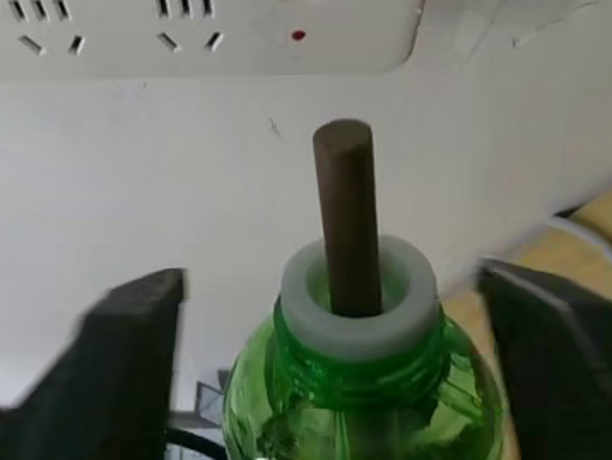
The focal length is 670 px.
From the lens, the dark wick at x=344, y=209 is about 8.4 cm away.
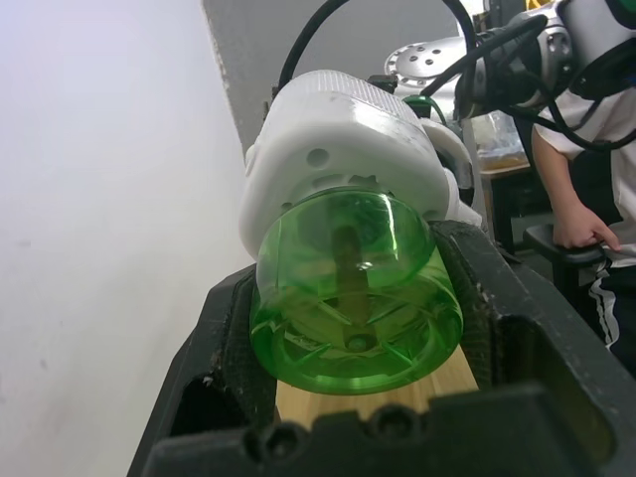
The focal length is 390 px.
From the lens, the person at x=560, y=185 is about 98.6 cm away.
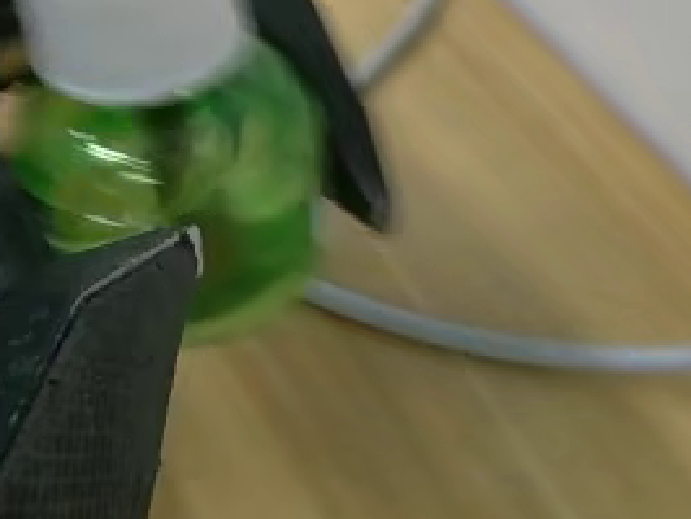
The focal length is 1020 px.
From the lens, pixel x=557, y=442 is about 29.4 cm away.
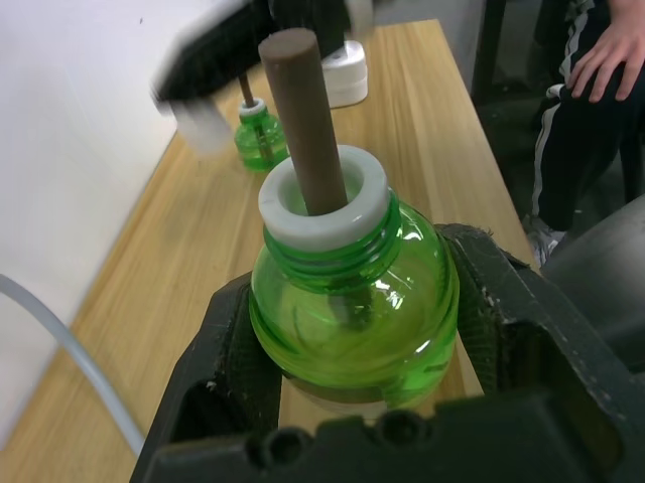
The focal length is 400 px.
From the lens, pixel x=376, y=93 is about 39.5 cm away.
